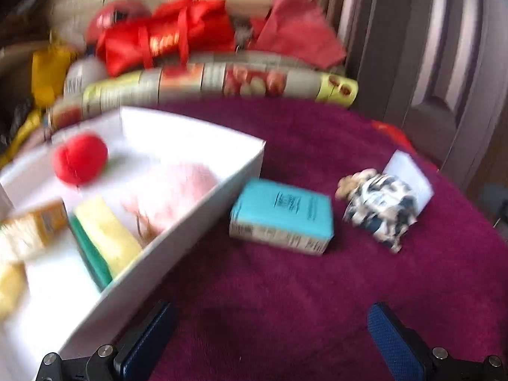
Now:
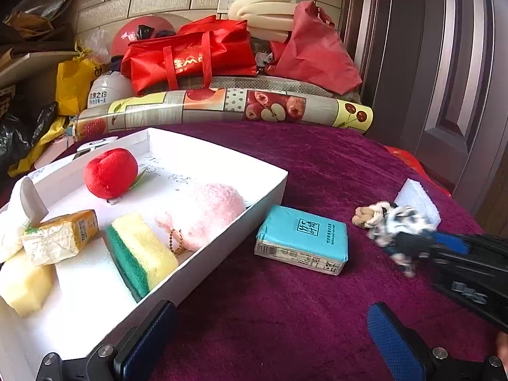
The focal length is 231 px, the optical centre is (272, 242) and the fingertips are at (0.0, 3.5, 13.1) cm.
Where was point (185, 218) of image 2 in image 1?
[150, 201]
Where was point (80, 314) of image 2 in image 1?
[51, 312]
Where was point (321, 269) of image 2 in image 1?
[303, 248]
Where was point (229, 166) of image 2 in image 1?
[204, 142]
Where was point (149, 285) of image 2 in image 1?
[111, 275]
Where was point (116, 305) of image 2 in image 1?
[82, 299]
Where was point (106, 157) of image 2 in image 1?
[73, 142]
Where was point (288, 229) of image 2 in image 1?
[266, 206]
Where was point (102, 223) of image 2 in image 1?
[72, 212]
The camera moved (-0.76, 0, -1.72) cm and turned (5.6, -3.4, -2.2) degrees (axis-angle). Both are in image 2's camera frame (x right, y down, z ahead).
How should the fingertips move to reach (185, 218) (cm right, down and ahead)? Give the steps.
Same point in image 1: (150, 201)
Lens distortion: too large to triangulate
Depth by eye: about 16.2 cm
Right of the camera: about -6.5 cm
Down from the camera: about -1.7 cm
From the fingertips = (right, down, depth) - fingertips = (-6.5, -1.7, 16.2) - (0.0, 3.5, 13.1) = (-6.5, -5.2, 3.1) cm
Between the fingers? no
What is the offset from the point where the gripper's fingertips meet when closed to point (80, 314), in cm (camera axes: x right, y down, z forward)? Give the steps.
Same point in image 1: (51, 312)
Lens distortion: too large to triangulate
Depth by eye: about 11.2 cm
Right of the camera: about -13.2 cm
Down from the camera: about 5.0 cm
From the fingertips = (right, down, depth) - fingertips = (-13.2, 5.0, 11.2) - (0.0, 3.5, 13.1) = (-13.2, 1.5, -1.9) cm
Between the fingers? no
